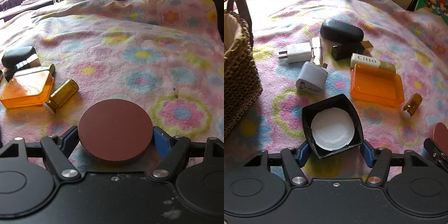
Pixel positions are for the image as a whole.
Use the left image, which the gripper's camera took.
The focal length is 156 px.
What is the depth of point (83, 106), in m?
0.20
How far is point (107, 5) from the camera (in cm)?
52.2
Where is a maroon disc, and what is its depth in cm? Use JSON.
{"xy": [115, 129], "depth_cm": 12.6}
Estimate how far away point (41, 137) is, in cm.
17.0
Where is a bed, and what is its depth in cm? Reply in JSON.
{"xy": [154, 57], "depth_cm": 26.2}
